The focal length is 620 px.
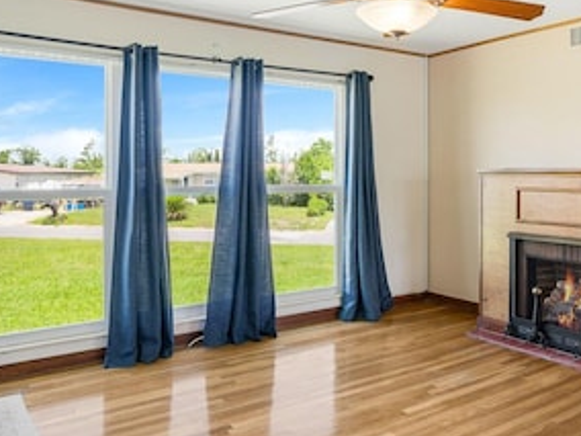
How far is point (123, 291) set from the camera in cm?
446

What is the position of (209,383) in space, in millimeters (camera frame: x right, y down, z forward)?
(-450, 990, 4017)

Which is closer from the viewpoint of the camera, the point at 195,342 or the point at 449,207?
the point at 195,342

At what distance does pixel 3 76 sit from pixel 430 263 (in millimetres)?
3797

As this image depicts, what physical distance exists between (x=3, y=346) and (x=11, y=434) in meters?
1.02

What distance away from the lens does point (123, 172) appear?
4.44m

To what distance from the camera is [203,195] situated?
494 cm

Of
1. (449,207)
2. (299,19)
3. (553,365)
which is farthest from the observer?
(449,207)

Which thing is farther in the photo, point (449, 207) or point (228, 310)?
point (449, 207)

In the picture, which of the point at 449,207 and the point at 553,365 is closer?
the point at 553,365

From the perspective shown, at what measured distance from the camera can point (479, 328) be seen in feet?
15.7

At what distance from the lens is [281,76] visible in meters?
5.12

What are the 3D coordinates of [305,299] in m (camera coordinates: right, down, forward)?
(0.16, 0.68, 5.41)

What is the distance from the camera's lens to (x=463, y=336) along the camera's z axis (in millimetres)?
4720

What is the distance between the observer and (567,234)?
4.07m

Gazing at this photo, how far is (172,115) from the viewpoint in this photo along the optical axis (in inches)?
192

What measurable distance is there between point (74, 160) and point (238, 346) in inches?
67.9

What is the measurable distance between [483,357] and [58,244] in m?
3.00

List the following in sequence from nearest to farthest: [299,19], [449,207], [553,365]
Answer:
1. [553,365]
2. [299,19]
3. [449,207]

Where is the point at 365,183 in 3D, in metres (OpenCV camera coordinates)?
(0.66, -0.30, 5.34)

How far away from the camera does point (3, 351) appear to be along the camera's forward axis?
433 cm

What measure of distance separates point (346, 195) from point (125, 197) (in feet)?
6.03

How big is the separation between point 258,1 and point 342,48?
126cm
